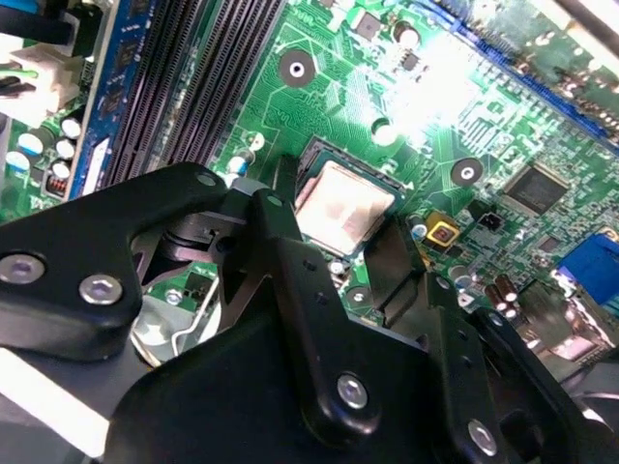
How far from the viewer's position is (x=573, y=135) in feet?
0.458

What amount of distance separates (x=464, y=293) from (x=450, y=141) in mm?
80

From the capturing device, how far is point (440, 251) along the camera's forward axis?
169 millimetres

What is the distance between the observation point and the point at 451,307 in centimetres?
11.3

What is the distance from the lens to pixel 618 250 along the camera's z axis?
0.158m

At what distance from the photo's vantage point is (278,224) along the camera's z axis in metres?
0.100

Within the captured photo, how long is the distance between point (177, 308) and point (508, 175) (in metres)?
0.168

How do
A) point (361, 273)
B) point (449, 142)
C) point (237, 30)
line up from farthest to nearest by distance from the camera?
1. point (361, 273)
2. point (449, 142)
3. point (237, 30)

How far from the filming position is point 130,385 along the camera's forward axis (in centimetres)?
6.2

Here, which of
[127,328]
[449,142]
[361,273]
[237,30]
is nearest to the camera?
[127,328]

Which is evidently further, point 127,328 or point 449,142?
point 449,142

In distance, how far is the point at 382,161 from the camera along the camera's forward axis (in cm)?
14.5

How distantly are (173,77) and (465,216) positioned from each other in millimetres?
123

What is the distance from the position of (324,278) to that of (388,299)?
5.2 cm

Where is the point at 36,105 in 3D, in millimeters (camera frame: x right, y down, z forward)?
(-80, -36, 111)

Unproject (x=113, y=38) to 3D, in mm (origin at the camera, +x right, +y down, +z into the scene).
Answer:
(-48, -47, 92)

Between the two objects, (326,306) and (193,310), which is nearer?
(326,306)

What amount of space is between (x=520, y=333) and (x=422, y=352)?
0.428 ft

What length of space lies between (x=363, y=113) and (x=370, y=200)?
33 mm

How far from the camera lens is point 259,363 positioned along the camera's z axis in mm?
66

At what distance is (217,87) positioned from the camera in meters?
0.126

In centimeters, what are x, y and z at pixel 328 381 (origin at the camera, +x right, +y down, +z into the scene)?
(0.3, 2.5, 6.2)

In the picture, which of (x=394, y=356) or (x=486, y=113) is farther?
(x=486, y=113)
